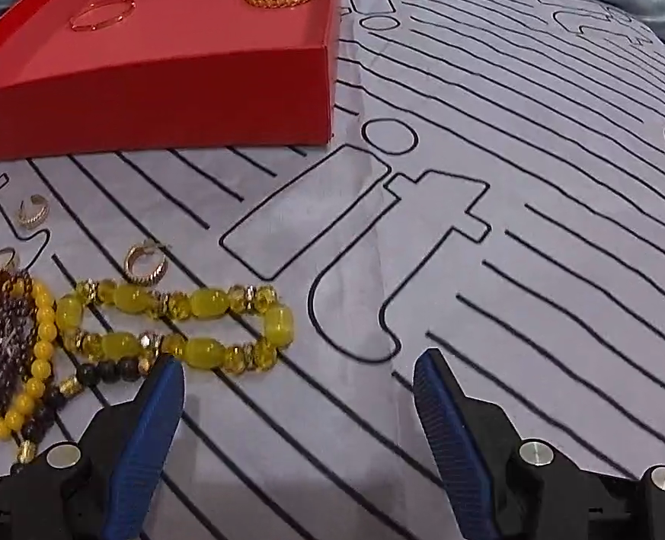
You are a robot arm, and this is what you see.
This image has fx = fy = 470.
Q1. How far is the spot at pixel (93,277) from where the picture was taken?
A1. Roughly 6.7 in

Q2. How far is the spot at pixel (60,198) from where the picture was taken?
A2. Roughly 7.7 in

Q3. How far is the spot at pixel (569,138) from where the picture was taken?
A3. Roughly 8.2 in

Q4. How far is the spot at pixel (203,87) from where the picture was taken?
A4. Roughly 7.0 in

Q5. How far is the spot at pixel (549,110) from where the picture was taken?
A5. Roughly 8.7 in

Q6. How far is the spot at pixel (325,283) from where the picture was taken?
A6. Roughly 6.6 in

